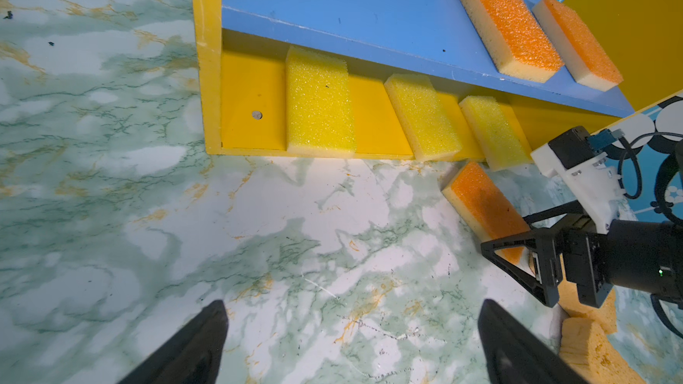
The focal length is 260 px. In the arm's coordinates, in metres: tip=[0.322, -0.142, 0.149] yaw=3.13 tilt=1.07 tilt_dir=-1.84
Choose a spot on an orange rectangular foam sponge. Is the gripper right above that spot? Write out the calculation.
Orange rectangular foam sponge: pixel (590, 66)
Where the gripper would land: (274, 323)
Gap right in the picture ~ 0.280 m
Gap up in the picture ~ 0.229 m
Picture right, in the arm's axes = (cos(yaw), sin(yaw)) = (cos(3.13), sin(3.13)) = (-1.000, 0.012)
Picture up, in the arm's axes = (-sin(yaw), cos(yaw)) = (-0.012, -1.000)
Move = gap right * picture right + gap up * picture up = 0.280 * (-1.000, 0.012) + 0.229 * (-0.012, -1.000) = (-0.283, -0.226) m
Target = tip + move = (0.322, -0.142) + (-0.283, -0.226) = (0.039, -0.368) m
Length of the move = sqrt((-0.283)**2 + (-0.226)**2) = 0.362 m
Lined up (within 0.02 m)? 0.362 >= 0.02, so no
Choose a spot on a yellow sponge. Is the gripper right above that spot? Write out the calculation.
Yellow sponge: pixel (321, 135)
Where the gripper would land: (274, 323)
Gap right in the picture ~ 0.018 m
Gap up in the picture ~ 0.152 m
Picture right, in the arm's axes = (cos(yaw), sin(yaw)) = (cos(3.13), sin(3.13)) = (-1.000, 0.012)
Picture up, in the arm's axes = (-sin(yaw), cos(yaw)) = (-0.012, -1.000)
Move = gap right * picture right + gap up * picture up = 0.018 * (-1.000, 0.012) + 0.152 * (-0.012, -1.000) = (-0.020, -0.152) m
Target = tip + move = (0.322, -0.142) + (-0.020, -0.152) = (0.302, -0.294) m
Length of the move = sqrt((-0.020)**2 + (-0.152)**2) = 0.153 m
Lined up (within 0.02 m)? 0.153 >= 0.02, so no
